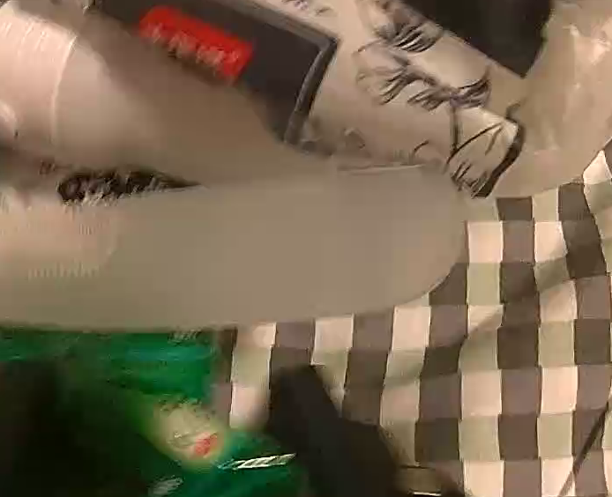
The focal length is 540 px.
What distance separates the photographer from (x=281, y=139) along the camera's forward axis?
10.4cm

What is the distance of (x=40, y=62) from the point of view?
105 millimetres

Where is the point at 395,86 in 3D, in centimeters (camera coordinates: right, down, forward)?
(1.6, -2.6, 8.7)

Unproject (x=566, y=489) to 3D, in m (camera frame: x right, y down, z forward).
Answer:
(0.058, 0.050, 0.099)

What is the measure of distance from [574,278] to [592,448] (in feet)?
0.12

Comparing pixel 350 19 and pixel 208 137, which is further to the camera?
pixel 208 137

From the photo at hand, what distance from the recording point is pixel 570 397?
106mm

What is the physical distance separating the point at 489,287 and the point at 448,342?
1.6 centimetres

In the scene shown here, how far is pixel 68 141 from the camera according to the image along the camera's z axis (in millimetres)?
113

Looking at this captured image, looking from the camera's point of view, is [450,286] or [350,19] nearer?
[350,19]

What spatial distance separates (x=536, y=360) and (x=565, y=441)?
1.9cm

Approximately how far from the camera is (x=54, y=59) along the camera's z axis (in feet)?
0.34

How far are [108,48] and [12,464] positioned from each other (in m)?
0.08

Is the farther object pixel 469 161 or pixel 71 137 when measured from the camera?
pixel 71 137

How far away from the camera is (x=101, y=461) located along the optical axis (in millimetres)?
91

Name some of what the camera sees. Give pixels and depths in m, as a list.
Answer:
- green packet (168,427): 0.095 m

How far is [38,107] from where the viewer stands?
0.357 feet

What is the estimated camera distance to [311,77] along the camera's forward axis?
9.0cm
